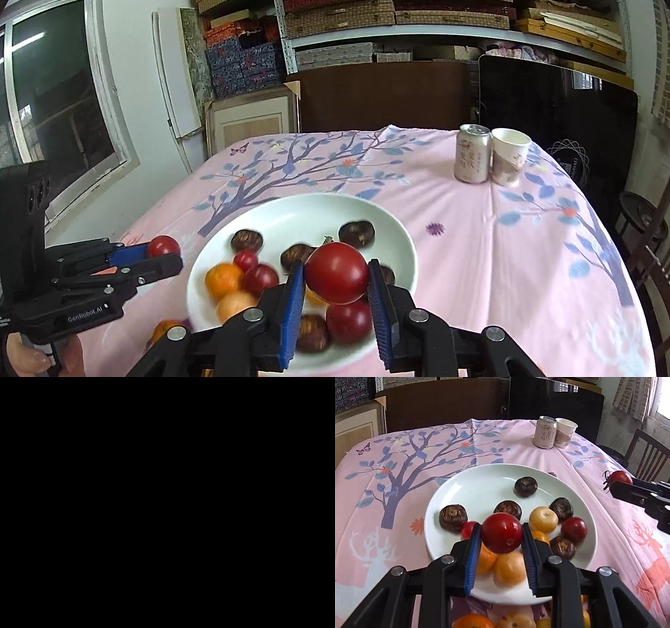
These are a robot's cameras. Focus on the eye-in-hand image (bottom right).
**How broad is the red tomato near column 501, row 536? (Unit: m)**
0.028

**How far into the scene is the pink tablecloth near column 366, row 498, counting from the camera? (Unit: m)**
0.262

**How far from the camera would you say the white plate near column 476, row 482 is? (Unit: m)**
0.306

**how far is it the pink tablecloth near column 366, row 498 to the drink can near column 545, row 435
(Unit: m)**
0.488

